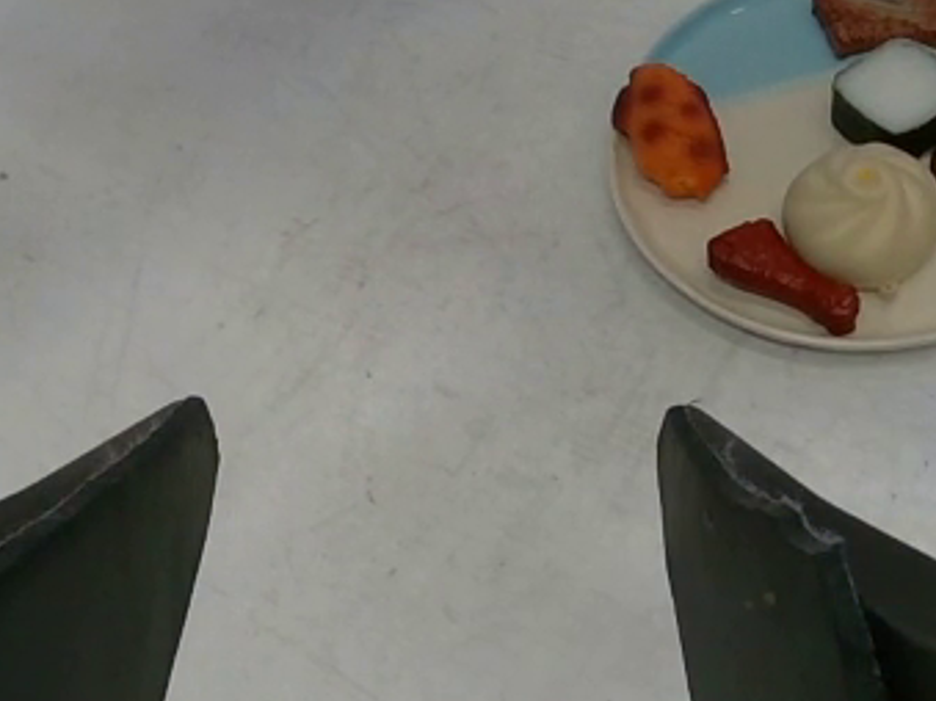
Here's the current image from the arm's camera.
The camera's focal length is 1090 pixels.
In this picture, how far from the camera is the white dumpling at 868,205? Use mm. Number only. 400
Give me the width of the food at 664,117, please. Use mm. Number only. 38
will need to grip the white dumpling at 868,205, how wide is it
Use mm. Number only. 56
